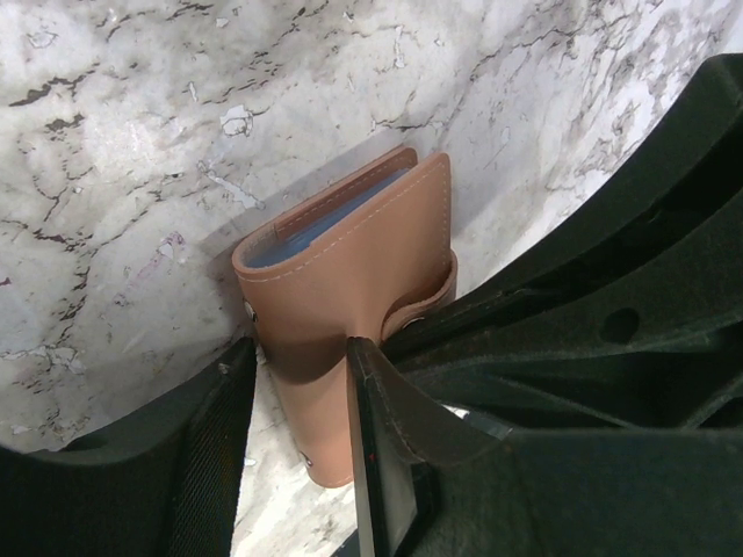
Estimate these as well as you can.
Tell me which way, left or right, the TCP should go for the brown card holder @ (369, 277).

right

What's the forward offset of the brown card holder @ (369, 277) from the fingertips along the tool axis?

17 mm

